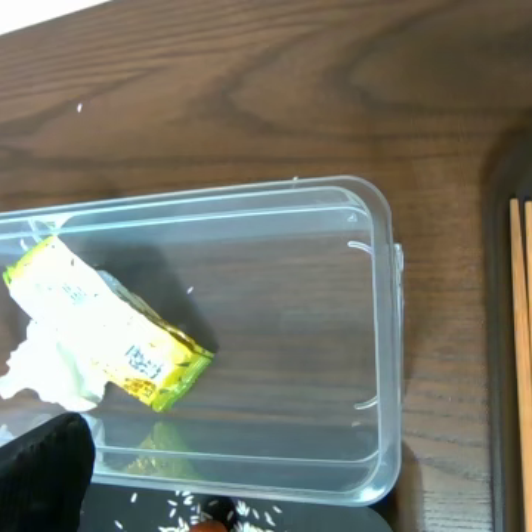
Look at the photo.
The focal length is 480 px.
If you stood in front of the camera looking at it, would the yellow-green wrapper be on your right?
yes
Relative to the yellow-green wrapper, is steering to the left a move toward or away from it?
toward
